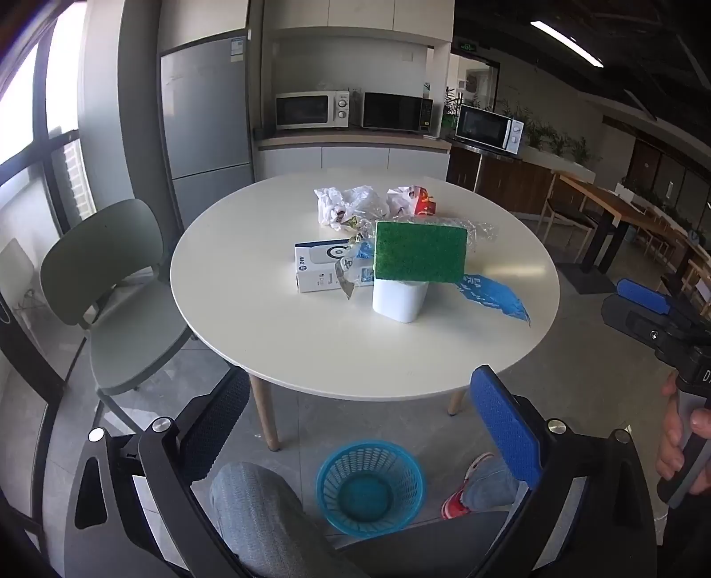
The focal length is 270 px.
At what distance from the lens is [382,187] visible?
0.686 metres

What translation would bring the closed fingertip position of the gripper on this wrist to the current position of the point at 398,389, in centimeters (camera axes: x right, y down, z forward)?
(3.7, 5.5, 11.5)

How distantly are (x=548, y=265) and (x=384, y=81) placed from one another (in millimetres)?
1879

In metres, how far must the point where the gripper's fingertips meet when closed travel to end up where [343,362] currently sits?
0.142

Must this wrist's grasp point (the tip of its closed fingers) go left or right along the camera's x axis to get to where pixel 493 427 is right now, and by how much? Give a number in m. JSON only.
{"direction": "right", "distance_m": 0.050}

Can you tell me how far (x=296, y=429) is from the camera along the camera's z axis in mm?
887

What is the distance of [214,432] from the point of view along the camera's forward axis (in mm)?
79

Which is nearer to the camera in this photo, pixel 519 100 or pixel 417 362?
pixel 417 362

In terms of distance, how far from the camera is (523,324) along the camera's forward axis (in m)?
0.315

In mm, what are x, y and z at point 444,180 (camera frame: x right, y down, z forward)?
(543, -729, 1584)

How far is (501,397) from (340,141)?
5.224ft

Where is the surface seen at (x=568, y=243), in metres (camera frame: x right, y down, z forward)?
(2.075, -0.502, 2.103)

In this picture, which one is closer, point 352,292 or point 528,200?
point 352,292

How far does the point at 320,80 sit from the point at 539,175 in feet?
7.231

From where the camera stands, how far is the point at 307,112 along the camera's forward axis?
136.0cm

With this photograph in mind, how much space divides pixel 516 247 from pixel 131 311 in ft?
3.600

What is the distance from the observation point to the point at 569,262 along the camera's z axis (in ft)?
6.092

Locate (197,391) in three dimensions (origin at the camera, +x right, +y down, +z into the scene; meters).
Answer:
(-0.685, 0.407, 0.956)

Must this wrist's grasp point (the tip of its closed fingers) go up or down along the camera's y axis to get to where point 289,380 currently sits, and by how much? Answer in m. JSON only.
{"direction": "down", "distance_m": 0.048}

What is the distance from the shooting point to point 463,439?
0.867 metres

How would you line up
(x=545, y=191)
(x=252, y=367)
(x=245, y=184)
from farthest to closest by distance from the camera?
(x=545, y=191) > (x=245, y=184) > (x=252, y=367)

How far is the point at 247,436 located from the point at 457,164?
2.319 m

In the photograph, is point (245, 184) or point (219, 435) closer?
point (219, 435)

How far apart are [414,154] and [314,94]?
2.335ft

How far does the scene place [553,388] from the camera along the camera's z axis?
1.001 m

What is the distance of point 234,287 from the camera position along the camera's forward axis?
350 millimetres

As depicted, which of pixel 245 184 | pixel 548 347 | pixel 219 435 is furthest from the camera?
pixel 245 184
